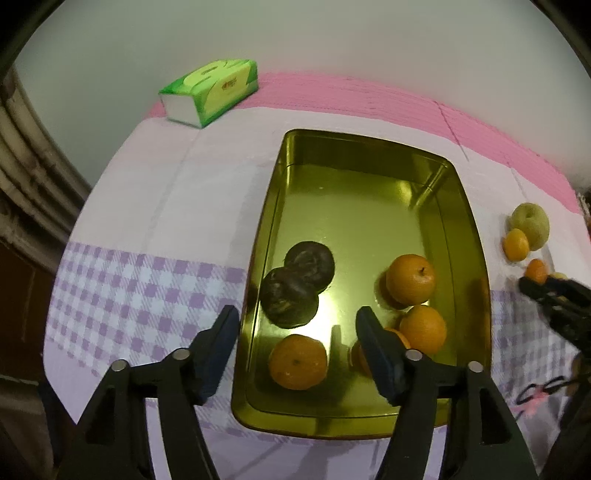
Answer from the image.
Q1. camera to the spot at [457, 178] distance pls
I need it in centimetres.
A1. I'd say 17.5 centimetres.

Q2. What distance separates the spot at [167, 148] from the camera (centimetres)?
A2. Approximately 25.4 centimetres.

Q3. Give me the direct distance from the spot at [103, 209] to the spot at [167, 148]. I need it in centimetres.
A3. About 12.0 centimetres, straight-line.

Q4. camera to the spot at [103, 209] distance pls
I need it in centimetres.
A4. Close to 21.2 centimetres.

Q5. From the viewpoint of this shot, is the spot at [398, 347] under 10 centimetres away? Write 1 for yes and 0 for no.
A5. 1

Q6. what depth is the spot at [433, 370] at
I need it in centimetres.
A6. Somewhere near 6.6 centimetres.

